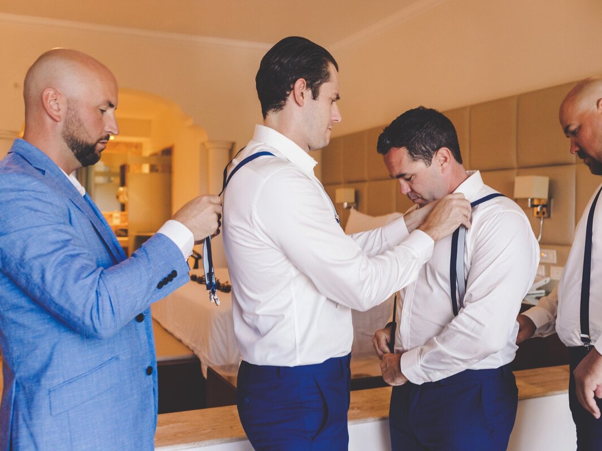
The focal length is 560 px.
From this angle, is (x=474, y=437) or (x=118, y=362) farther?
(x=474, y=437)

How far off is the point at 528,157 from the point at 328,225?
9.81ft

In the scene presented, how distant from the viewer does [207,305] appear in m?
4.20

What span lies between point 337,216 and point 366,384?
1.59 m

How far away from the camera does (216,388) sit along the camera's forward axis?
2.90 m

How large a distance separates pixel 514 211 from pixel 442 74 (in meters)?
3.45

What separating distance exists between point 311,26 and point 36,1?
2.62 metres

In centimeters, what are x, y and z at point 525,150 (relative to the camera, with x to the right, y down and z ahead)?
(153, -51, 382)

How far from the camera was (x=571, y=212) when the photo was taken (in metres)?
3.55

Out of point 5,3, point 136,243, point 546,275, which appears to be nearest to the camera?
point 546,275

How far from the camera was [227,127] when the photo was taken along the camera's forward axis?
6.82 meters

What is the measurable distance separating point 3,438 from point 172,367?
291 cm

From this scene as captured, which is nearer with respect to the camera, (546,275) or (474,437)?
(474,437)

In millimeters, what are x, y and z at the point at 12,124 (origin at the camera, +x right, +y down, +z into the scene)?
(-2948, -1034, 5709)

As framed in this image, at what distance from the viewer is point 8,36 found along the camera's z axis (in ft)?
18.5

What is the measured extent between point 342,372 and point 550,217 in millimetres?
2858

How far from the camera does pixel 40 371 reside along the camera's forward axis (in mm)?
1066

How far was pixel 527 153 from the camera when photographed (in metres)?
3.81

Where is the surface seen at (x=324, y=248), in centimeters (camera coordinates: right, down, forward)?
(5, 5, 123)

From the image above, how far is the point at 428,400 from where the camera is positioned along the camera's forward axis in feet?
5.14

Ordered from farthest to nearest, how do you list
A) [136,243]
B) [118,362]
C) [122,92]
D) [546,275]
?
1. [136,243]
2. [122,92]
3. [546,275]
4. [118,362]

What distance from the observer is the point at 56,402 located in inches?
41.9

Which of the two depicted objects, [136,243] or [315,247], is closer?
[315,247]
